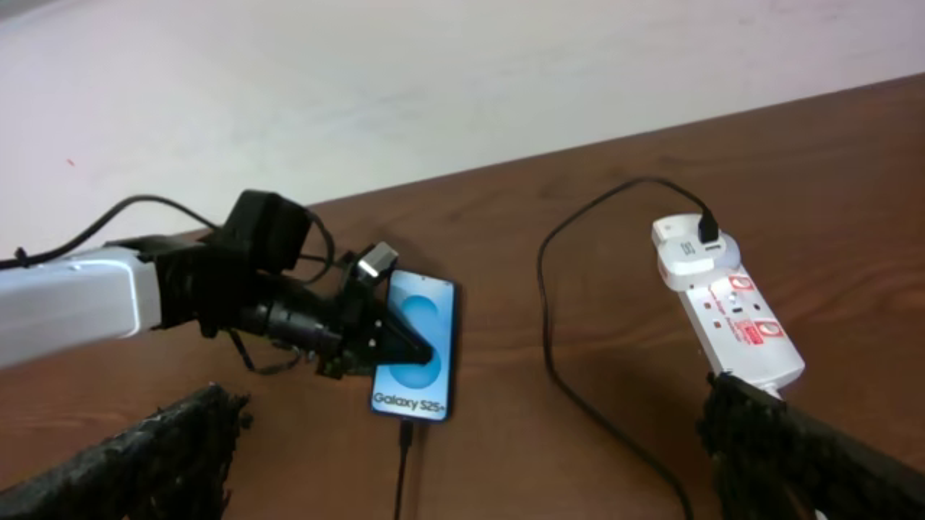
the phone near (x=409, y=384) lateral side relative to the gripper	Left.
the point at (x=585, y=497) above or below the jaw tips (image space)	Below.
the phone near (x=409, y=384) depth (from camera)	44.4 centimetres.
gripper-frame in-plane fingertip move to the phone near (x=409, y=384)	Left: 4.8 centimetres, down: 22.2 centimetres.
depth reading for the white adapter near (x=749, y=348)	39.3 centimetres.
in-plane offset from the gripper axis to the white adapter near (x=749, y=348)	Right: 24.4 centimetres, down: 16.1 centimetres.
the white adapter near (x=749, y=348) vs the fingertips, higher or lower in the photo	Higher.
